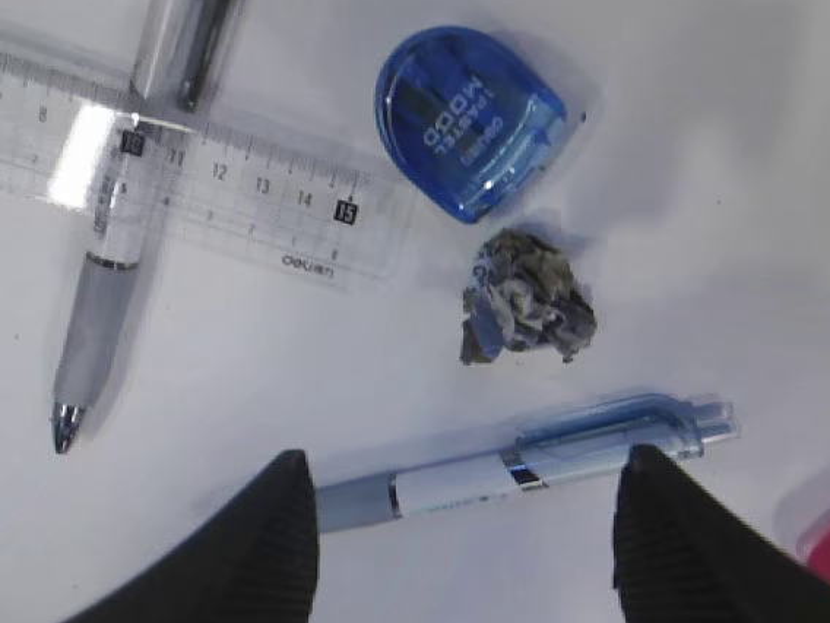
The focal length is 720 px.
(1) Printed on a clear overhead transparency and flipped over, which side of the ruler at [265, 199] would the blue pencil sharpener at [472, 125] show up on, right or left? Return JSON.
Solution: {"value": "left"}
(2) Seen from the reverse side of a transparent slide of this photo, which side of the ruler at [265, 199] is the blue pencil sharpener at [472, 125] on: right or left? Return JSON.
Solution: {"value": "left"}
